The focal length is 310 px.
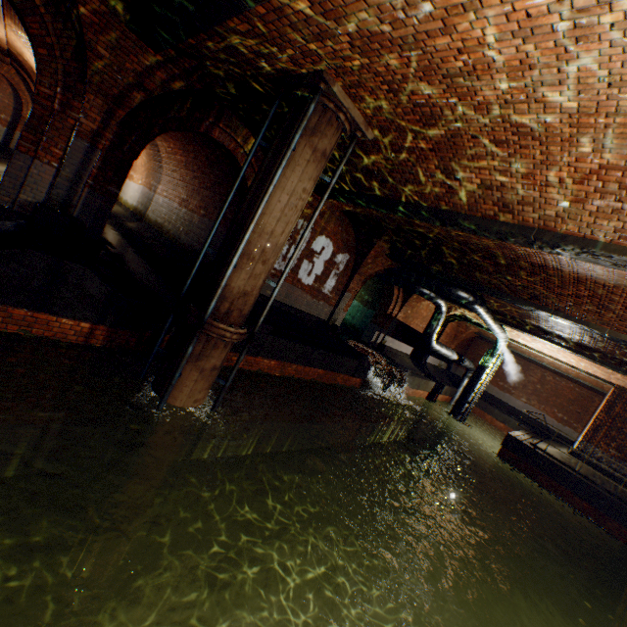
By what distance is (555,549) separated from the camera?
13008mm

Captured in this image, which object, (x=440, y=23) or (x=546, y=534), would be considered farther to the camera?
(x=546, y=534)

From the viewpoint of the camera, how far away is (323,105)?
199 inches

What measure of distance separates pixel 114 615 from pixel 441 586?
34.6ft

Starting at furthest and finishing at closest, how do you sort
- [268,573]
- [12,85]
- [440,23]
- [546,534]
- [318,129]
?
[12,85] → [546,534] → [268,573] → [318,129] → [440,23]

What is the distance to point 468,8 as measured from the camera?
2.70m

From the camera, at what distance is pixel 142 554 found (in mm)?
6840

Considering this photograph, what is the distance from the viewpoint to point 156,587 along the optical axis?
21.4ft

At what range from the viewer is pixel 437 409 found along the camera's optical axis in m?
22.3

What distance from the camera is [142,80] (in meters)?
6.25

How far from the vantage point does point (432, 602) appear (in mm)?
10133

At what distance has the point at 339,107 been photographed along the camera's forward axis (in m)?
5.07

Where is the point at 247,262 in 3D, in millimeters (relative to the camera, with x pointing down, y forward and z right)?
(-882, 5379, -1135)

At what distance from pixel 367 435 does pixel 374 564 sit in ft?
21.5

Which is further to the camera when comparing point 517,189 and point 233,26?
point 517,189

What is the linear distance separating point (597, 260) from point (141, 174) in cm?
2287

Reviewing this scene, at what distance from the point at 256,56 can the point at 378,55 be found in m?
2.22

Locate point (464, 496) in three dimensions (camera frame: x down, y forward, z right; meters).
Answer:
(10.16, 17.44, 8.42)

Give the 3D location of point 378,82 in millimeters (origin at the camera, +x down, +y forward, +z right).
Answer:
(-3171, 4309, 895)

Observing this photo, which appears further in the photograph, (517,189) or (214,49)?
(214,49)

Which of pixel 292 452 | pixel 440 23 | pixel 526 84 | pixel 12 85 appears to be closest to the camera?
pixel 440 23

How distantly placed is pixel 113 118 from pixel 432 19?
6.46 metres

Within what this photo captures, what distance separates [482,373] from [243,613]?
1641 centimetres
